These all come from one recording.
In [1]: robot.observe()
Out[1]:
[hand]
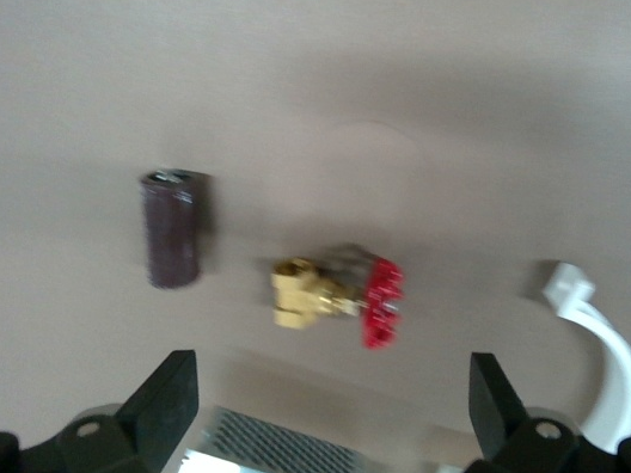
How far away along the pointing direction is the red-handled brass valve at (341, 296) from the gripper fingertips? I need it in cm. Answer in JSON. {"estimate_cm": 10.0}
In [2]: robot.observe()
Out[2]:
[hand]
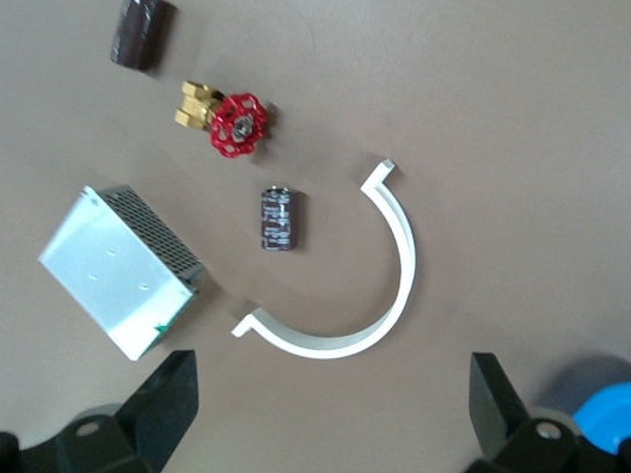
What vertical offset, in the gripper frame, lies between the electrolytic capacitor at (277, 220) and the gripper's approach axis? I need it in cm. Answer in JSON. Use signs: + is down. {"down_cm": -3.0}
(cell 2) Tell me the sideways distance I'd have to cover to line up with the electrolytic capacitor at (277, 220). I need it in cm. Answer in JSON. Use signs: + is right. {"right_cm": -5.6}
